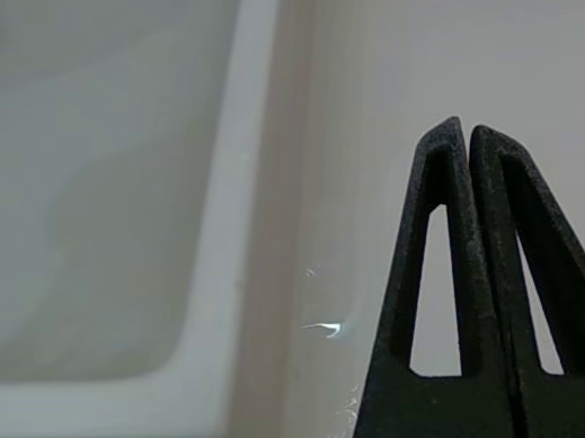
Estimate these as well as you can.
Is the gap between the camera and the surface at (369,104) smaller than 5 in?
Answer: no
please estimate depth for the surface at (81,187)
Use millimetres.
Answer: 357 mm
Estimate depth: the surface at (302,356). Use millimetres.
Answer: 265 mm
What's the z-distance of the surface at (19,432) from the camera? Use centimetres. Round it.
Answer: 20 cm
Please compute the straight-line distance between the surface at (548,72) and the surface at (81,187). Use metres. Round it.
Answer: 0.22 m
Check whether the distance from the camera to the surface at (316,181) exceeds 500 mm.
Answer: no
